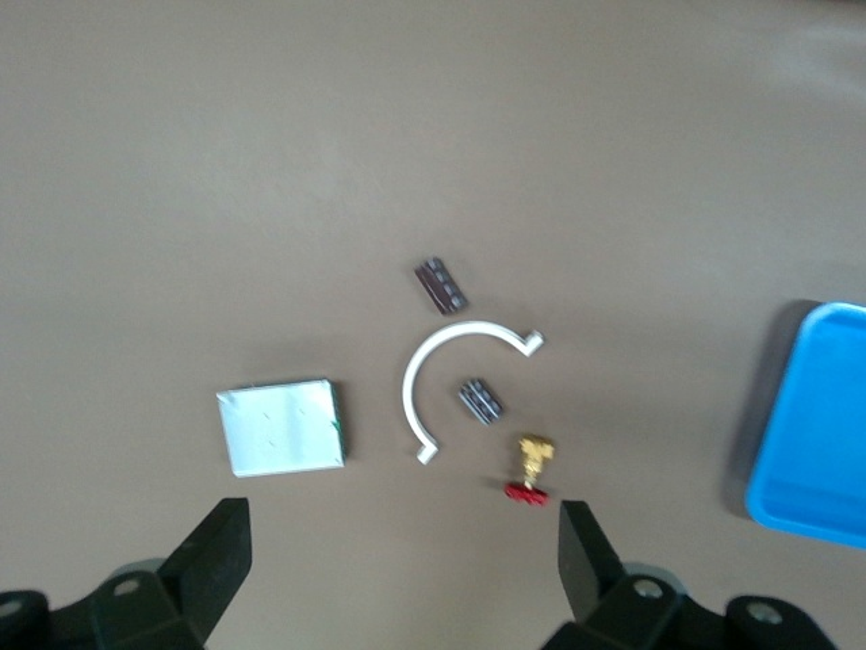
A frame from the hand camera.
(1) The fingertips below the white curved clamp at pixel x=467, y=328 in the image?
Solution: yes
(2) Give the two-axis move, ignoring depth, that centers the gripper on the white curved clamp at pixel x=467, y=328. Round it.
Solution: right 4 cm, up 3 cm
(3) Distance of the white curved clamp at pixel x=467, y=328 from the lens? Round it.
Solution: 59 cm
